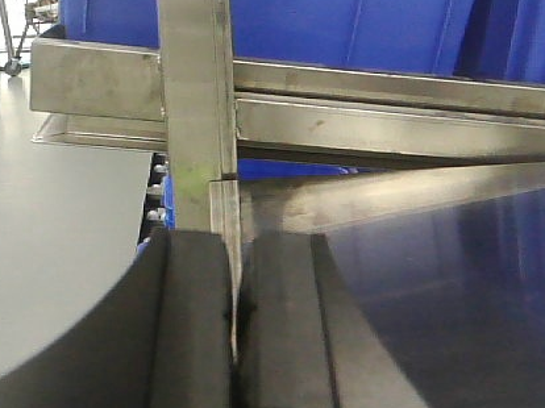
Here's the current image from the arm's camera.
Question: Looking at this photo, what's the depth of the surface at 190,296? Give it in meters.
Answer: 0.095

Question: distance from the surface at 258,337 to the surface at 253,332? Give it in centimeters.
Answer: 0.2

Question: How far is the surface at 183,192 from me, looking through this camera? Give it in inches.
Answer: 22.8

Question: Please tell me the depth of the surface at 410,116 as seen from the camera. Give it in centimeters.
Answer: 60.4

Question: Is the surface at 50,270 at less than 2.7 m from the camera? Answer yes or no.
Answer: yes

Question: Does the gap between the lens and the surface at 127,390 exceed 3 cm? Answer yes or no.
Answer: yes

